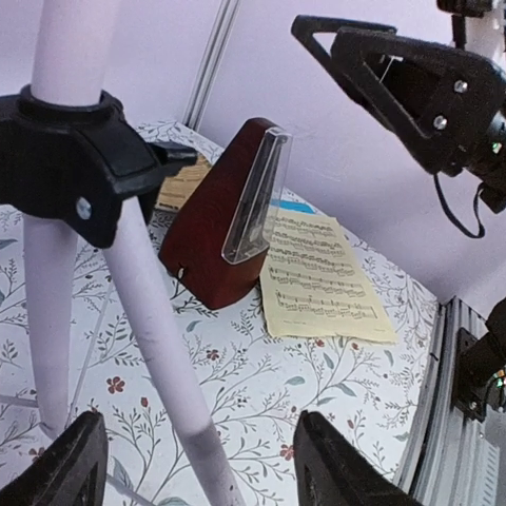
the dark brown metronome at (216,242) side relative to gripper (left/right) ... Right.
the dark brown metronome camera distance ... 37 cm.
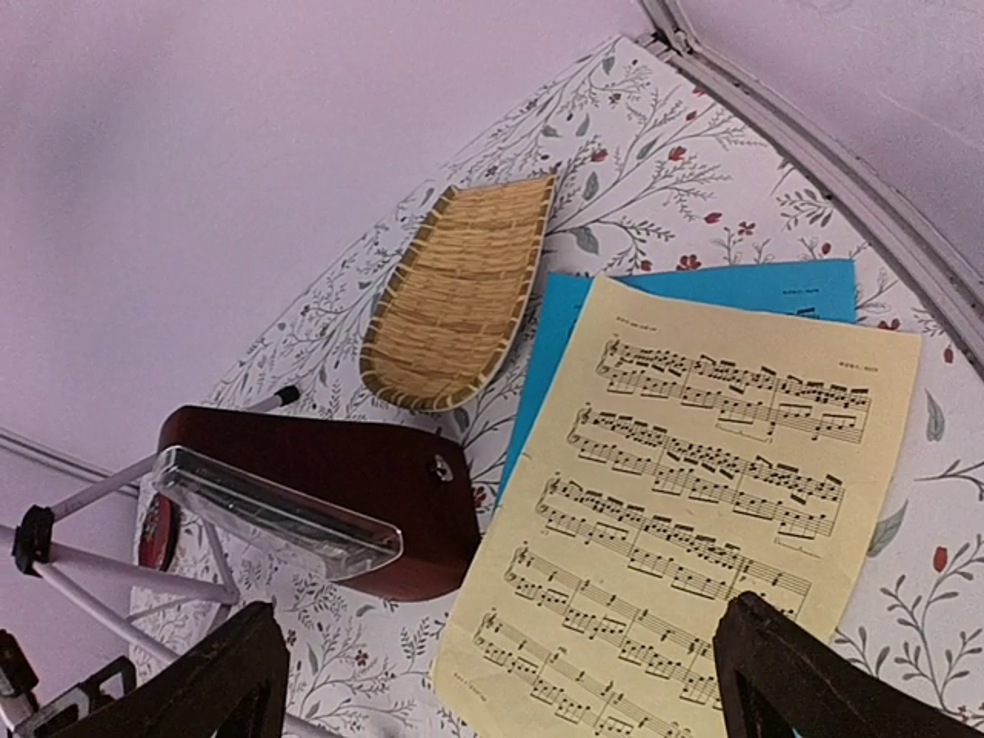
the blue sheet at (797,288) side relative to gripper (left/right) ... Right.
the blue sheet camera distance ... 26 cm.
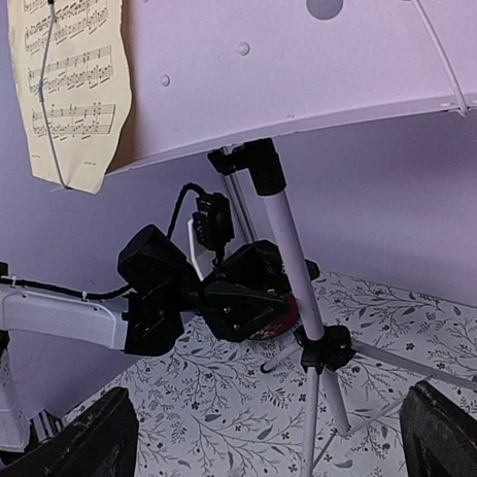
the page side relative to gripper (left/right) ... Left.
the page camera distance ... 25 cm.
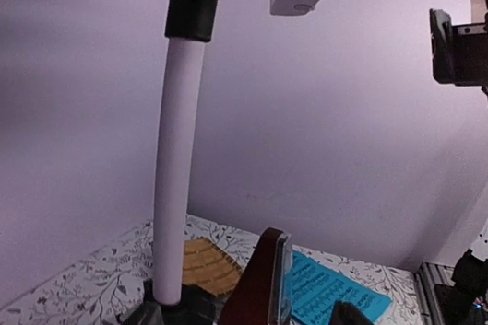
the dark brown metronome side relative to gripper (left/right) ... Right.
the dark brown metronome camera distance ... 42 cm.
